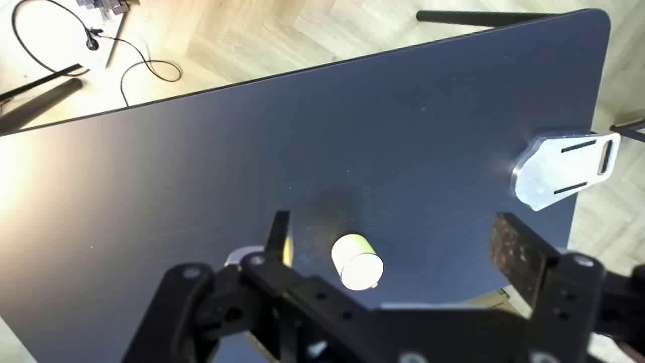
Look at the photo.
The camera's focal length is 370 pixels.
the silver metal plate at pixel (565, 164) len: 11.6 inches
depth to the silver metal plate at pixel (565, 164): 34.9 inches
